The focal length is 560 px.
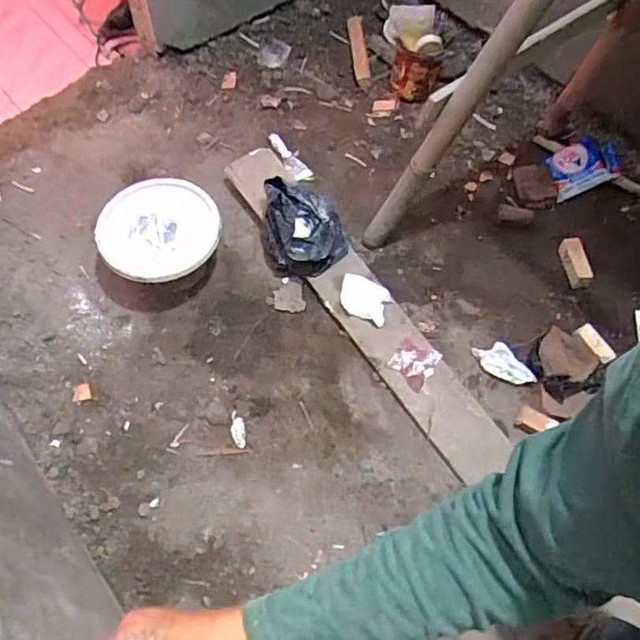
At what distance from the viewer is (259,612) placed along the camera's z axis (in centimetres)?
43.0

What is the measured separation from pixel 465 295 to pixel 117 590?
42.25 inches

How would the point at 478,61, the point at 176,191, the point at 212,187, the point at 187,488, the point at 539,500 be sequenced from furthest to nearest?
the point at 212,187
the point at 176,191
the point at 187,488
the point at 478,61
the point at 539,500

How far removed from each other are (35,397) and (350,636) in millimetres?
1126

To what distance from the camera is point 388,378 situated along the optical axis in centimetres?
137.5

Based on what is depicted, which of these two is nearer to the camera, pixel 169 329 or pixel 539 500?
pixel 539 500

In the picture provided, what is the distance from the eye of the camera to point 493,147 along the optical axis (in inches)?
67.17

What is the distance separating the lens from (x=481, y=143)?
1.724 m

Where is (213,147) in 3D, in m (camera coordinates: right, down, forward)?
(-0.328, -0.529, 1.721)

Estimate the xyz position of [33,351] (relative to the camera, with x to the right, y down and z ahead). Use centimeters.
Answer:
(-71.2, 7.7, 139.3)

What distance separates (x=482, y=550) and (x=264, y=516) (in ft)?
2.997

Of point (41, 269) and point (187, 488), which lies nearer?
point (187, 488)

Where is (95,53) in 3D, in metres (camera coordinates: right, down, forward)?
(-0.796, -0.944, 1.988)

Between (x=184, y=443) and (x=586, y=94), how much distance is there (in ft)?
4.705

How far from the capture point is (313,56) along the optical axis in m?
1.882

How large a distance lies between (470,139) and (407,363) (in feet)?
2.564

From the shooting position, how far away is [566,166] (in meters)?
1.641

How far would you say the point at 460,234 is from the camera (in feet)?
5.174

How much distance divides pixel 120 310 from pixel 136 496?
1.621 ft

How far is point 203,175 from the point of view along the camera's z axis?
170.4 cm

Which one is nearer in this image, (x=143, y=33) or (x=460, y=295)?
(x=460, y=295)

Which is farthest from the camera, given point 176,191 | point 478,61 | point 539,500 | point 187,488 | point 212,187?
point 212,187

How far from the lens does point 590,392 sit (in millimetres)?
1326
